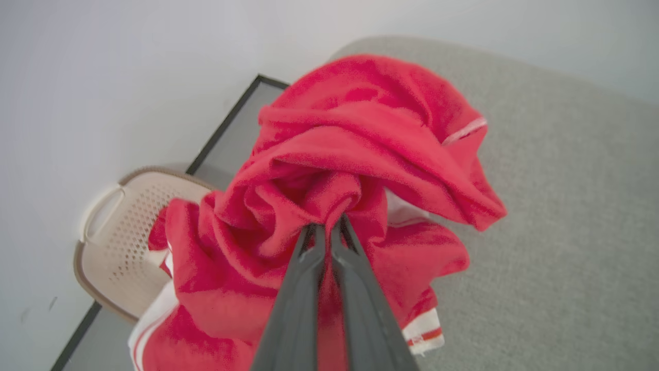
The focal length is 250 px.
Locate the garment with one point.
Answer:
(361, 139)

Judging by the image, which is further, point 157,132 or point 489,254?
point 157,132

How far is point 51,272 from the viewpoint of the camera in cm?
42.4

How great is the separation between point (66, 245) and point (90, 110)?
0.827 feet

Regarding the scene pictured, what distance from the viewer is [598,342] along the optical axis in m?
0.156

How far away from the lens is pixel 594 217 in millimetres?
193

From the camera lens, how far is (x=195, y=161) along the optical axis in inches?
23.58

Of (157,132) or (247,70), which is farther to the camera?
(247,70)

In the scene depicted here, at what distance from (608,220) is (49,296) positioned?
80.8 cm

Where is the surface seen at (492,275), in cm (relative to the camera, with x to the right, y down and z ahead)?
(12.2, 7.1, 18.4)

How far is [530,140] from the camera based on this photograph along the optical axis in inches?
9.17

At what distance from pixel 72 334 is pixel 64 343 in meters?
0.027

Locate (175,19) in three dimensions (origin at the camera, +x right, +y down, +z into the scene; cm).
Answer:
(-25.6, -27.1, 41.0)

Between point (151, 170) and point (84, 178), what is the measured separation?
4.30 inches

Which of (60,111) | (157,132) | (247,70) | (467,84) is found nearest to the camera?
(467,84)

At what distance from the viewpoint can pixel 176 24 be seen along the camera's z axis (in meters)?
0.416

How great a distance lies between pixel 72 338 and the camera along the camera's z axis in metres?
0.492

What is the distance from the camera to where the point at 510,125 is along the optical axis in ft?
0.800
